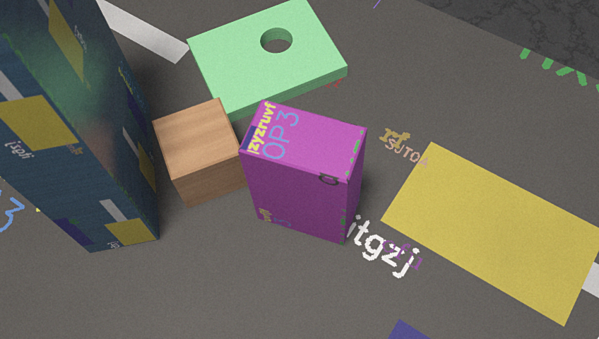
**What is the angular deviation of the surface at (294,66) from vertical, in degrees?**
90

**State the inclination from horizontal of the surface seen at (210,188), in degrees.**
90

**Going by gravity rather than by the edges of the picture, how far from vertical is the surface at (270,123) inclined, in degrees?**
90

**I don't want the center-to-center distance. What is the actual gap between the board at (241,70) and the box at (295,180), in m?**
0.04

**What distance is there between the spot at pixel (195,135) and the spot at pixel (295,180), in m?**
0.06

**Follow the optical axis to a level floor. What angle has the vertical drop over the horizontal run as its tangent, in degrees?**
63

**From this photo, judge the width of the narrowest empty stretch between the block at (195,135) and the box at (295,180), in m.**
0.01

